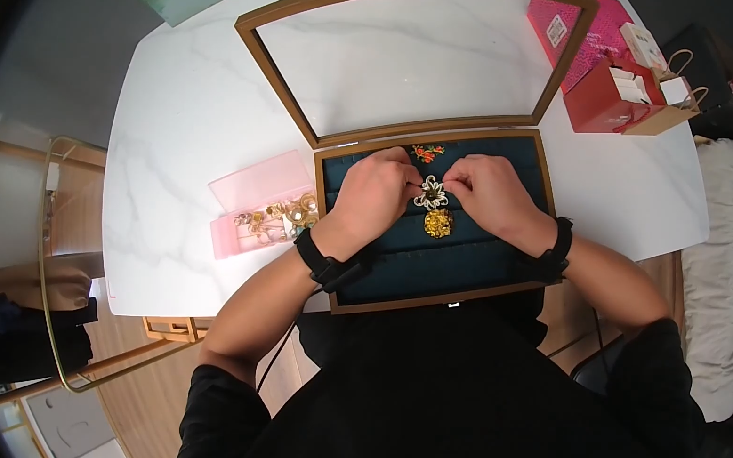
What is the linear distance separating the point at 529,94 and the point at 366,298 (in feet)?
1.44

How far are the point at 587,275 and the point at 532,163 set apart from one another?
202 mm

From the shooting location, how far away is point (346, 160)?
0.43 meters

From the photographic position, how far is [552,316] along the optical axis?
3.267 ft

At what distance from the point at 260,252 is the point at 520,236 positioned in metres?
0.40

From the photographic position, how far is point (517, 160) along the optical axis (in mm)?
389

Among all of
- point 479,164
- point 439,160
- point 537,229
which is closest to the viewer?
point 537,229

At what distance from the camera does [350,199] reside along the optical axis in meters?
0.33

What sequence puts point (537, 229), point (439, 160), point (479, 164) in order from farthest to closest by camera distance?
point (439, 160)
point (479, 164)
point (537, 229)

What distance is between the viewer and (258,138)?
47.7 centimetres

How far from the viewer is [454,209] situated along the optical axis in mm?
403

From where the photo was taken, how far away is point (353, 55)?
44.4cm

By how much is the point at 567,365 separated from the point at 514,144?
1.09 meters

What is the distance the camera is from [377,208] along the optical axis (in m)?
0.32

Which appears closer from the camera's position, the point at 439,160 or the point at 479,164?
the point at 479,164

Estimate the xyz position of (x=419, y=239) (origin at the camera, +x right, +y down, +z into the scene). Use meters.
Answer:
(0.075, 0.014, 0.404)

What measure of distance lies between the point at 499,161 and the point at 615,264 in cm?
19.2

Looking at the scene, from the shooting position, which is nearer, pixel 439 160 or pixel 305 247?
pixel 305 247

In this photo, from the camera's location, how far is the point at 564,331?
0.98 m

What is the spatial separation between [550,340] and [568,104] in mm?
994

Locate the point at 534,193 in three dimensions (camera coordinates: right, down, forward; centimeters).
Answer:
(25.7, -5.9, 38.9)

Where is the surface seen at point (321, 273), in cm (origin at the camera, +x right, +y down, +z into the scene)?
(-5.2, 4.9, 32.3)
